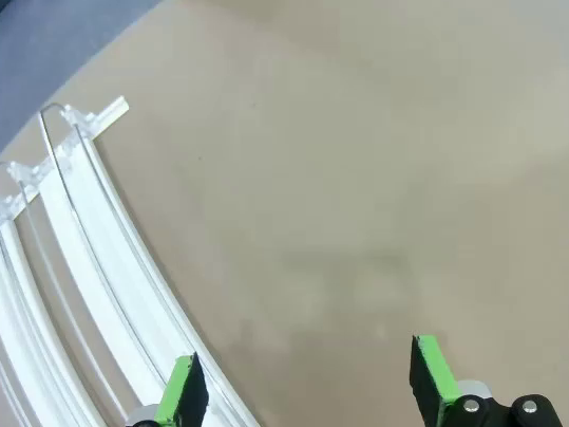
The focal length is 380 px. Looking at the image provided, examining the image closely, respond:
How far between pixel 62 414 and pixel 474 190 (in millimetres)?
365

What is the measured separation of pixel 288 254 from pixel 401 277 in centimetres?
7.5

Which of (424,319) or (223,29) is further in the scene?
(223,29)

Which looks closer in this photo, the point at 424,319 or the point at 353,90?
the point at 424,319

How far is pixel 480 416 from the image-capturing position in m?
0.08

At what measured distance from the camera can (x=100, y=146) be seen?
0.29 metres

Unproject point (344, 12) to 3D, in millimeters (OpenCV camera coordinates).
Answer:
(48, -167, 283)

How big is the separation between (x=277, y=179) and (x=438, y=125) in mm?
121

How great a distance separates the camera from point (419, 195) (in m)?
0.24

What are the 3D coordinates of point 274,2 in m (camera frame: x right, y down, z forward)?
(-0.009, -0.182, 0.296)

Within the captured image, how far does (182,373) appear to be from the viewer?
0.12 meters

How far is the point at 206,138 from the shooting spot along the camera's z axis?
278 millimetres

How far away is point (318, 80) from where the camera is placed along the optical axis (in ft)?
0.90

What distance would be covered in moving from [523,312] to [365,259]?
11.6cm

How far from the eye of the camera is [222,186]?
26.8cm

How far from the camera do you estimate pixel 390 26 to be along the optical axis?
0.27 meters

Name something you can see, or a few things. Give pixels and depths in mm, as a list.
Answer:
- dispenser (82, 239): 277 mm

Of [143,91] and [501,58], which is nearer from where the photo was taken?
[501,58]
